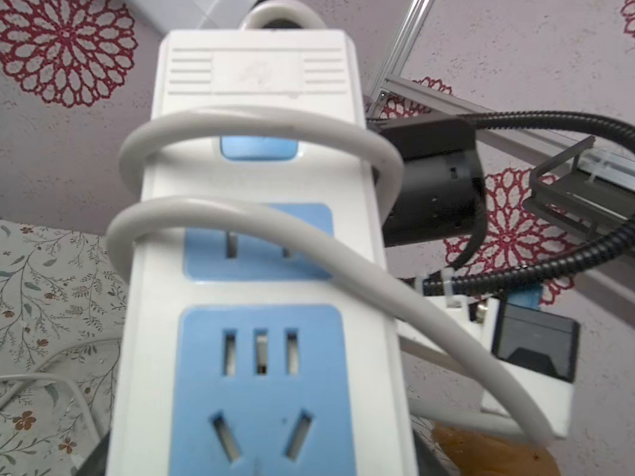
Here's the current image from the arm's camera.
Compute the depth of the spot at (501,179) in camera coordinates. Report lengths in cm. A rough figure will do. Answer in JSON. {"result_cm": 70}
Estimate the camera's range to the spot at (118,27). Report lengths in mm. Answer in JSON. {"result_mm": 599}
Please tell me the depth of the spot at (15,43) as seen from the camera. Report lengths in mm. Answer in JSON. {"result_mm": 542}
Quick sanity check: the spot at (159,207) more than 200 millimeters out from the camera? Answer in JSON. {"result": false}
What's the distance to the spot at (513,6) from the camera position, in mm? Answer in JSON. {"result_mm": 721}
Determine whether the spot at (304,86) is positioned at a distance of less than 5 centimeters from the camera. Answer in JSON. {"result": false}
